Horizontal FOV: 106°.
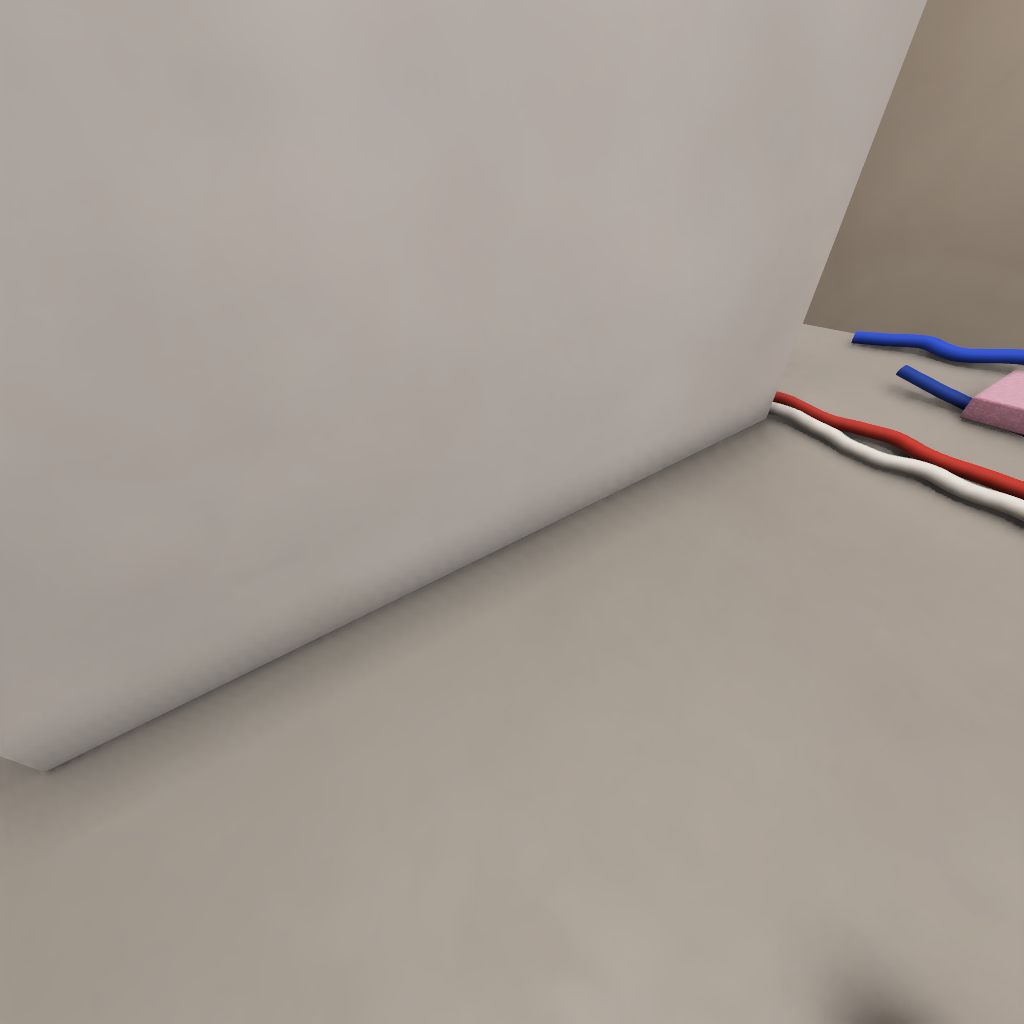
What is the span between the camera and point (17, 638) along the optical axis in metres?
0.160

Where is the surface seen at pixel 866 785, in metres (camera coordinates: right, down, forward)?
(0.155, 0.120, 0.168)

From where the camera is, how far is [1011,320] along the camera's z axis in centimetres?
87.1

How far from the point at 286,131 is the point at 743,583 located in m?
0.310

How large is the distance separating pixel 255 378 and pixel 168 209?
2.12 inches

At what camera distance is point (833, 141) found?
249 mm

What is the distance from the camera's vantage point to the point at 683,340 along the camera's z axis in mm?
275

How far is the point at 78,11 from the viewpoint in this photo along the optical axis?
96 millimetres

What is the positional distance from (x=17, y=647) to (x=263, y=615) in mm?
87

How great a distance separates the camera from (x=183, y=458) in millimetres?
157

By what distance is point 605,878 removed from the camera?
0.152 meters

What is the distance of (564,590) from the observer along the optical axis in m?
0.260

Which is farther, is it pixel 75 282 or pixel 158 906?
pixel 158 906

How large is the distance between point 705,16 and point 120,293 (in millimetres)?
264

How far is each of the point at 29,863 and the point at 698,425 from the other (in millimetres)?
481

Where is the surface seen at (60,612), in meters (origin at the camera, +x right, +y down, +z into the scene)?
(-0.192, 0.043, 0.163)

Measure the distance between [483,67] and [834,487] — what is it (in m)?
0.358

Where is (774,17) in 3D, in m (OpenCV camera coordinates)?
(0.128, -0.241, 0.187)

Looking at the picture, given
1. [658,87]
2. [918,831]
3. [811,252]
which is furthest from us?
[811,252]

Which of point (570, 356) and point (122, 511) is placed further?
point (570, 356)

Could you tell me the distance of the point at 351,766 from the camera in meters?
0.190

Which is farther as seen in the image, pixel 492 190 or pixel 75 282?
pixel 492 190

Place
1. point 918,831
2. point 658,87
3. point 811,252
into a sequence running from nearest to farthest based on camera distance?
point 918,831 → point 658,87 → point 811,252
